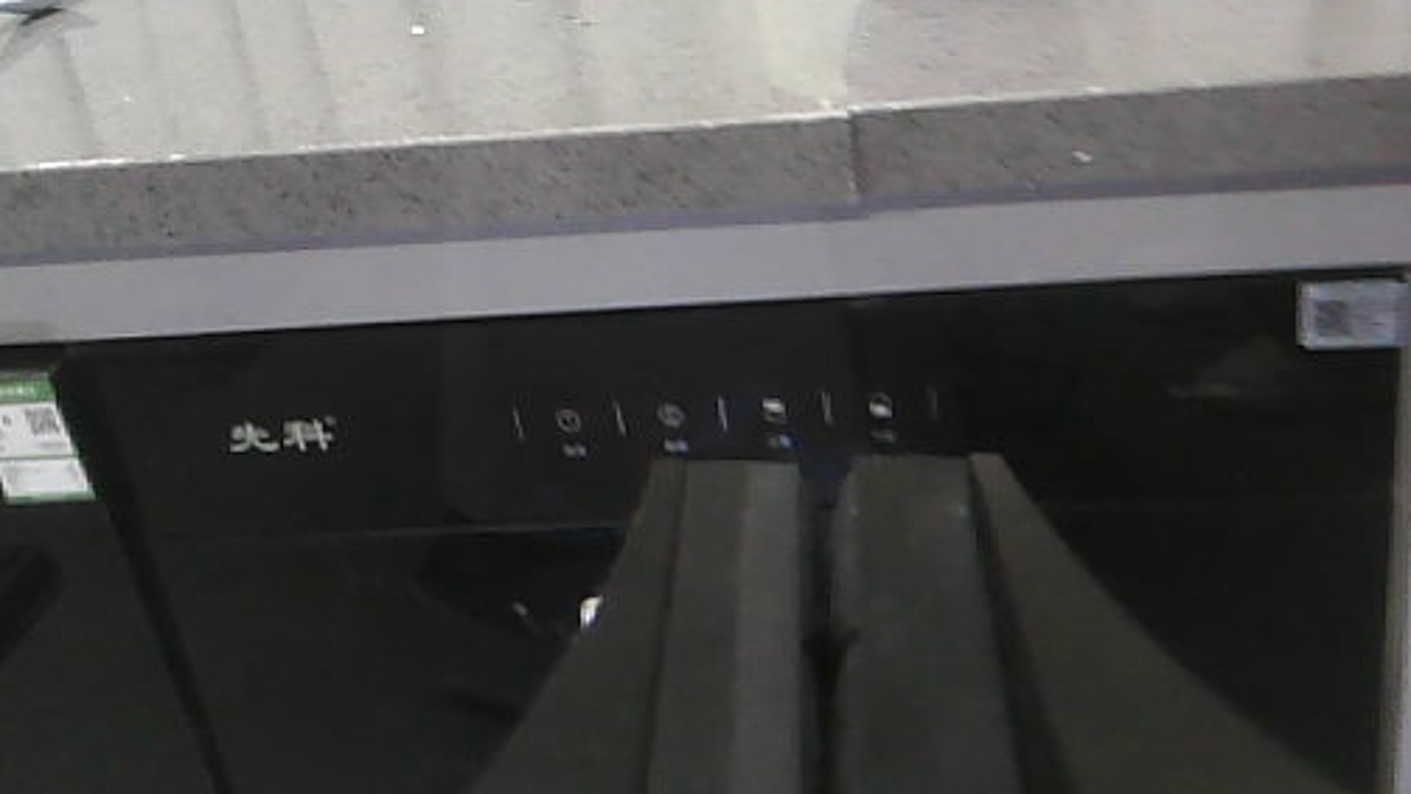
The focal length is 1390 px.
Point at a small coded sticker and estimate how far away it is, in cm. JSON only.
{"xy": [1359, 312], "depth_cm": 58.2}
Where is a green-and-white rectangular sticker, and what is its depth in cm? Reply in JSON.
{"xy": [18, 416], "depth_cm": 64.2}
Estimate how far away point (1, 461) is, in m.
0.65
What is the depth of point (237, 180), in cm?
57.9
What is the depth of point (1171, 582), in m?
0.65
